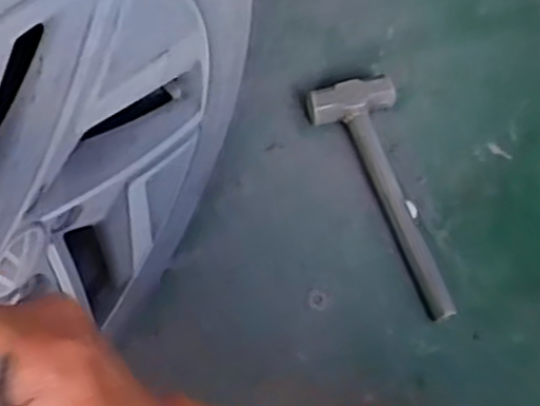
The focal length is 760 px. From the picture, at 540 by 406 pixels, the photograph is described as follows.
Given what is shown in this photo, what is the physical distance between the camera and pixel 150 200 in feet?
2.31

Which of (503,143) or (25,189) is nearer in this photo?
(25,189)

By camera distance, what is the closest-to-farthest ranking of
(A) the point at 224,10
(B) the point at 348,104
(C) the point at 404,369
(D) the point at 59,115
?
(D) the point at 59,115 → (A) the point at 224,10 → (C) the point at 404,369 → (B) the point at 348,104

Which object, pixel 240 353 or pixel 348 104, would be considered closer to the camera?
pixel 240 353

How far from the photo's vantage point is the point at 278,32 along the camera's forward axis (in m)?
1.08

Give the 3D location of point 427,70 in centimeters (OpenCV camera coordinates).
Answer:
(21.0, -17.7, 100.8)

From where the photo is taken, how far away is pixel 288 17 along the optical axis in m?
1.09

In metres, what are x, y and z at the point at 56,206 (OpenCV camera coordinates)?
(-0.163, 0.002, 0.574)

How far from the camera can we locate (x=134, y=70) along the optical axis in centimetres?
52.9

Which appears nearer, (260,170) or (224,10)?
(224,10)

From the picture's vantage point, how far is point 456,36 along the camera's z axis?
1.02 metres

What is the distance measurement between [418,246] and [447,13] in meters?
0.34

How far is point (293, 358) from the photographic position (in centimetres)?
86.7

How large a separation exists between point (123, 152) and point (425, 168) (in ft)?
1.48

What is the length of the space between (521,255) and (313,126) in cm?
30.6

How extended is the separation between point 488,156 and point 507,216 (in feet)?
0.27

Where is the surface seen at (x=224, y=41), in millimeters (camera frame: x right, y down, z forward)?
(-40, -143, 667)

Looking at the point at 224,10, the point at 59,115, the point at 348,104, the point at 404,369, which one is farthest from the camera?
the point at 348,104

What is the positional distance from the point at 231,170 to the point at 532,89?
0.40 m

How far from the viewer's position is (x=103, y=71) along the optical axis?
486mm

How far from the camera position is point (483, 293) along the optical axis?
35.04 inches

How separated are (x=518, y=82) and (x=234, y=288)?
45.3cm

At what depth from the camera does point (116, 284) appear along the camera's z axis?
2.504ft
